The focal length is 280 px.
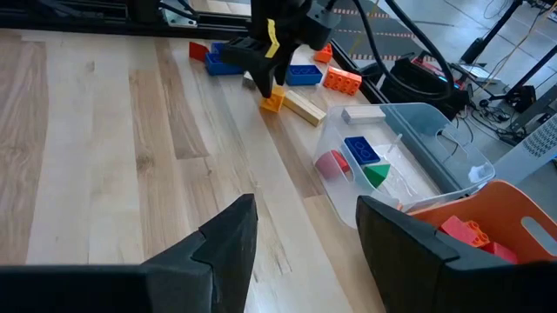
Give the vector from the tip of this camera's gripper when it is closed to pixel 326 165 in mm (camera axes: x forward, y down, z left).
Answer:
(249, -9, -47)

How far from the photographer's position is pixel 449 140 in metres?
0.40

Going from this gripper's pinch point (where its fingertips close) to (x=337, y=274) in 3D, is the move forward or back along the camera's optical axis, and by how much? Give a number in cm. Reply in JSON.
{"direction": "forward", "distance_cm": 18.3}

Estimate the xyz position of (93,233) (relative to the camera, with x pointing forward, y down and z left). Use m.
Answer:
(0.258, 0.070, 0.174)

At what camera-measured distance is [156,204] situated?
29.3cm

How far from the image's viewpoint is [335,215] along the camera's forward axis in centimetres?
34.1

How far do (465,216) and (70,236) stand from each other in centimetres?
43.7

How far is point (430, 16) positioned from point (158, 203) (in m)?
4.68

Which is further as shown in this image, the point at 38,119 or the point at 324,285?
the point at 38,119

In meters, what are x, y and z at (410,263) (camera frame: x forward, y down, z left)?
(0.068, 0.026, -0.031)

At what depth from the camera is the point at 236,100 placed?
1.436 feet

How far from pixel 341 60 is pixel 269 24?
0.978ft

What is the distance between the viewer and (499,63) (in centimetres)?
292.4

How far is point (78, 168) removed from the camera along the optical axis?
29.7 cm

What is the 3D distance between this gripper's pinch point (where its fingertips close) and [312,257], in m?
0.21

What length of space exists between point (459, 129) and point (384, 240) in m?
2.65

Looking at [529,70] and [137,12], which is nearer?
[137,12]

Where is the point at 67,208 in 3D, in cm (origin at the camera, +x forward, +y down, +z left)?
(26.7, 4.8, 20.6)

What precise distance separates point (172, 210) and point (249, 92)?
0.789ft

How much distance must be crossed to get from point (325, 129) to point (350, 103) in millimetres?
195

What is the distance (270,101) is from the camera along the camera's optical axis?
1.429 feet

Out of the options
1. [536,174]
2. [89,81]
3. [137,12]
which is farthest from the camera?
[536,174]

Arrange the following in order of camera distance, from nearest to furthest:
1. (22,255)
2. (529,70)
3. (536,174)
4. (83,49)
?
(22,255) < (83,49) < (536,174) < (529,70)

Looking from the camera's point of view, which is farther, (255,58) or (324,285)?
(255,58)

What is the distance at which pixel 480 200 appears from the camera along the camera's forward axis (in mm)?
345

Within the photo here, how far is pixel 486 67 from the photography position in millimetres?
3017

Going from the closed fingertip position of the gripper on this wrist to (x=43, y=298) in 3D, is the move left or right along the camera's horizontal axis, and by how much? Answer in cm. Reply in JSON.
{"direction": "left", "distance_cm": 4.2}
